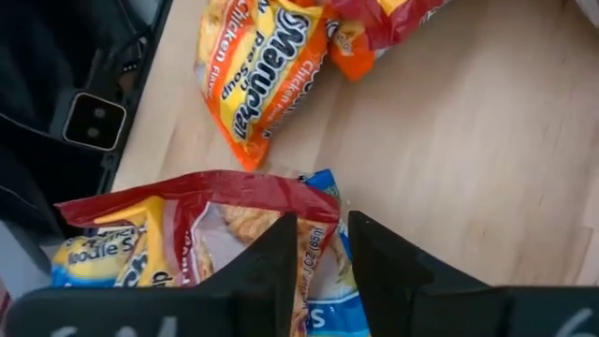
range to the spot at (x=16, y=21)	29 cm
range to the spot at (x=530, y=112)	15 cm
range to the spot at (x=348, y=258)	13 cm
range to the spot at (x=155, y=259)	12 cm
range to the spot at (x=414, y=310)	6 cm
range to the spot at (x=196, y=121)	25 cm
